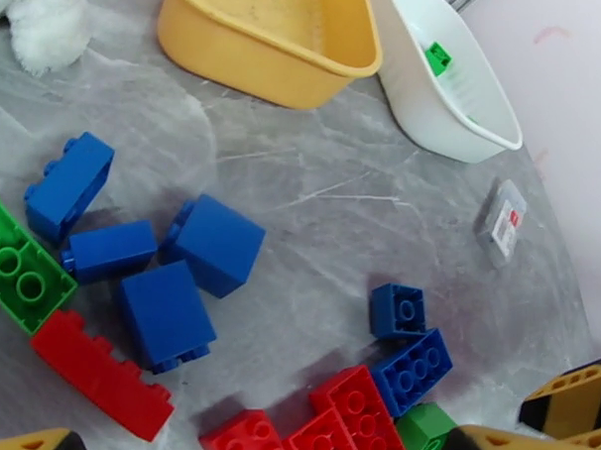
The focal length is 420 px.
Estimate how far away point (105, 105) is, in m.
0.226
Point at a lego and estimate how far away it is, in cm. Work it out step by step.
Location: (165, 313)
Edges: (130, 331), (202, 303)
Span in the image = √((202 − 130)² + (331 − 303)²) = 77 px
Actual span ≈ 3.4 cm
Distance from the camera = focal length × actual span ÷ span in the image = 420 × 3.4 ÷ 77 = 18.5 cm
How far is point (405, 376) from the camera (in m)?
0.240
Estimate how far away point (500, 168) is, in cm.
44.8
